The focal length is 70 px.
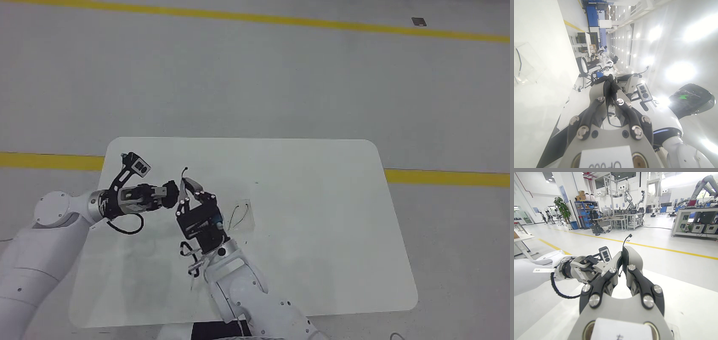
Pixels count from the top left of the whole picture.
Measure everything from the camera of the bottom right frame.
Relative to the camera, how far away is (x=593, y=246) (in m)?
2.525

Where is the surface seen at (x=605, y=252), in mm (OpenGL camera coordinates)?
(-63, -6, -272)

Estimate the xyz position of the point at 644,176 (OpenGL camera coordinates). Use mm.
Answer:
(1501, 5056, -4867)

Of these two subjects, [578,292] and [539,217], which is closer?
[578,292]

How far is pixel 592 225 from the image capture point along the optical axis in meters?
4.644

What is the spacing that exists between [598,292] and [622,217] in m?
4.151

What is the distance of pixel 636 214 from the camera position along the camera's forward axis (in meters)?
3.622

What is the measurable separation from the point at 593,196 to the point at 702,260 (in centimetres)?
595.2

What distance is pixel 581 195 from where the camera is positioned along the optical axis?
4.043 metres

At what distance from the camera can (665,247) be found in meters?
2.096

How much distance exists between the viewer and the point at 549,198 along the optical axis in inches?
193.45

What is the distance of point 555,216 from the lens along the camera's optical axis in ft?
17.457

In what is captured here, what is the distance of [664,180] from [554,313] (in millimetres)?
7534

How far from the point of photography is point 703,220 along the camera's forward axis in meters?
2.292

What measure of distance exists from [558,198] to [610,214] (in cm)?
301.9

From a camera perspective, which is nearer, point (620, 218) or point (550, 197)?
point (620, 218)

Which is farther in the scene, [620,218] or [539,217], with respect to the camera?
[539,217]
